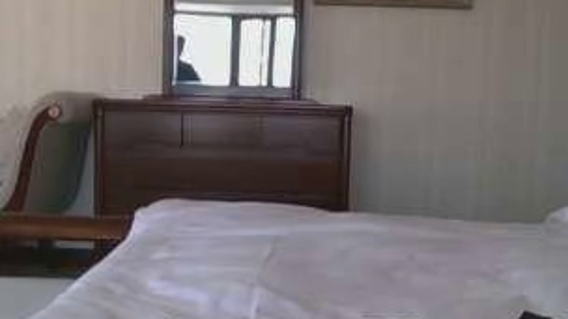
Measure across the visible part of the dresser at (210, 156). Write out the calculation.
Real span ≈ 111.1 cm
Edges: (96, 156), (348, 156)
Span in pixels = 348 − 96 = 252 px
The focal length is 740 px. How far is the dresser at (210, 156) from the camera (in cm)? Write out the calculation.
Distance = focal length × real span ÷ span in pixels = 740 × 111.1 ÷ 252 = 326.2 cm
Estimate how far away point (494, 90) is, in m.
3.70
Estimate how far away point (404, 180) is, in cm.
373.7
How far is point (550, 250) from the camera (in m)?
1.32
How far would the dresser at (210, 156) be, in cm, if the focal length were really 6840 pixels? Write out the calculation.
Distance = focal length × real span ÷ span in pixels = 6840 × 111.1 ÷ 252 = 3015.6 cm
